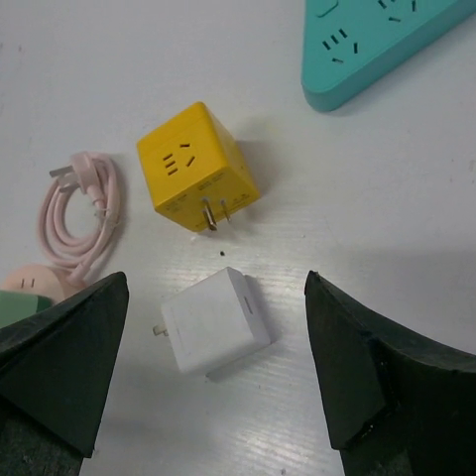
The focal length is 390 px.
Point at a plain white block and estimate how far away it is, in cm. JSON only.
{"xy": [215, 318], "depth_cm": 24.6}
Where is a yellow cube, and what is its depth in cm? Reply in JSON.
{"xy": [195, 169], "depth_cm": 24.9}
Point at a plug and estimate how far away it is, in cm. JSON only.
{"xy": [2, 309], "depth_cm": 27.7}
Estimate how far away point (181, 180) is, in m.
0.251
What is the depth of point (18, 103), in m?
0.465
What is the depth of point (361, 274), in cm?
24.5
